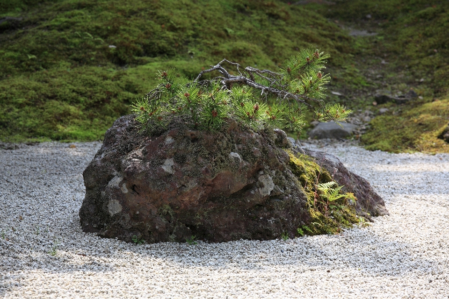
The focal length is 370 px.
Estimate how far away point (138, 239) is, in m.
4.449
